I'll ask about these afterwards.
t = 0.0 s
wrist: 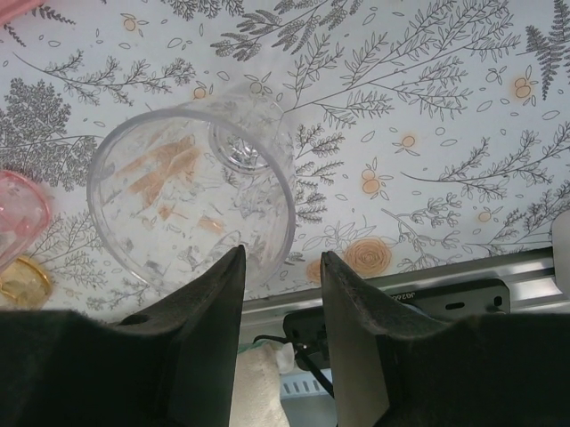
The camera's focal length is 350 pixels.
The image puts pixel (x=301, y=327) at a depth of 334 mm.
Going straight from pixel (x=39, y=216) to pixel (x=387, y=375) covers 333 mm.
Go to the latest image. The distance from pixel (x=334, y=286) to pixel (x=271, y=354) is 172 mm.
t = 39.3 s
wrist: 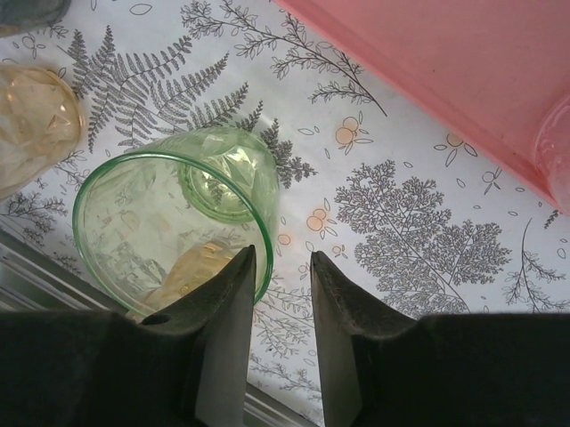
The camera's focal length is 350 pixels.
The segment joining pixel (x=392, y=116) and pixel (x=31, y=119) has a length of 186 mm.
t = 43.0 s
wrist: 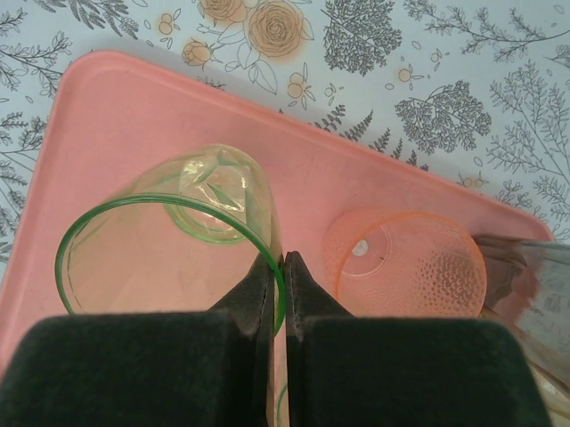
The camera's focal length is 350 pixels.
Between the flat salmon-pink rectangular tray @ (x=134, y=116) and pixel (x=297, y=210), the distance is 133 mm.
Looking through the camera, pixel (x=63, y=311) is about 257 mm away.
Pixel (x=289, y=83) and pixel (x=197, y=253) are 139 mm apart.
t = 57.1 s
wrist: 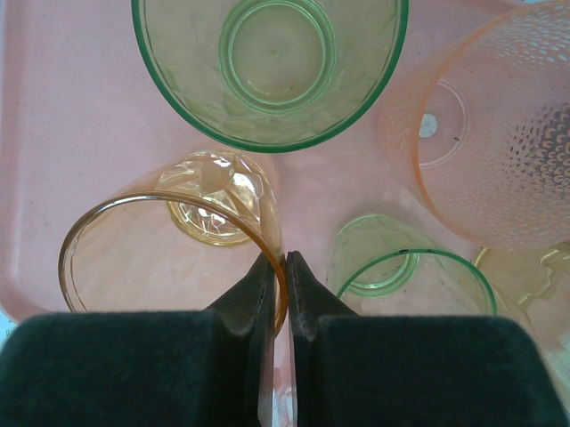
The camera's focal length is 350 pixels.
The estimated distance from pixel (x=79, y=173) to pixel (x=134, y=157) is 36 mm.
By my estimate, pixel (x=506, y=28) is 121 mm from the camera.
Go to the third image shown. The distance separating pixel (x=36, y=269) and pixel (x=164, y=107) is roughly 150 mm.
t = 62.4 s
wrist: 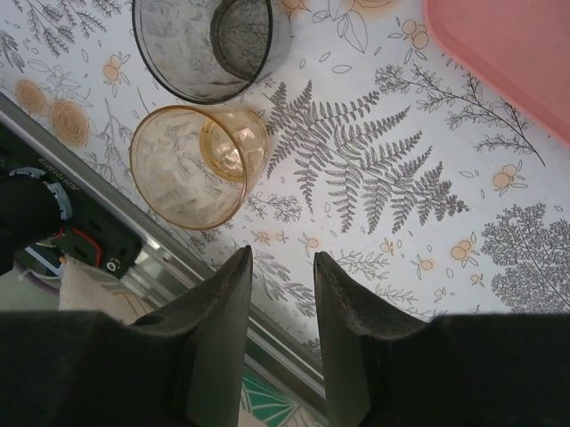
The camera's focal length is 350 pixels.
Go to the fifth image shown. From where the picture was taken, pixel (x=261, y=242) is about 296 mm away.
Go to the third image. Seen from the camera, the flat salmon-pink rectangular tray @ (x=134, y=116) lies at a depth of 241 mm.
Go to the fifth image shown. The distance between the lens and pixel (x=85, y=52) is 271 mm.
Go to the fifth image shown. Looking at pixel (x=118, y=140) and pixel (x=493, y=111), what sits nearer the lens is pixel (x=493, y=111).
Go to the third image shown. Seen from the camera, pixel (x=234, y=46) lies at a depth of 243 mm.
